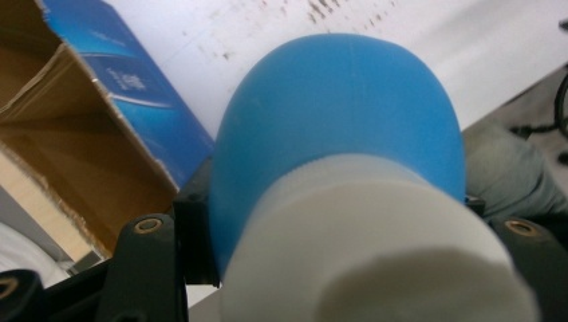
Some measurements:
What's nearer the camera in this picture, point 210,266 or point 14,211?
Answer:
Point 210,266.
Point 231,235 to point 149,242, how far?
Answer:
2.3 cm.
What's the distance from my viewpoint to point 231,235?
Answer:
8.8 cm.
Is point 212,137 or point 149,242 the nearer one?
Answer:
Point 149,242.
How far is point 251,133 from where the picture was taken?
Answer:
8.7 cm.
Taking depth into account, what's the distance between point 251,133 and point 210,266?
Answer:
4.7 cm.
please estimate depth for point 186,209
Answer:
9.2 cm.
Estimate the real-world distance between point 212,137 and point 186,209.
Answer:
30.5 cm.
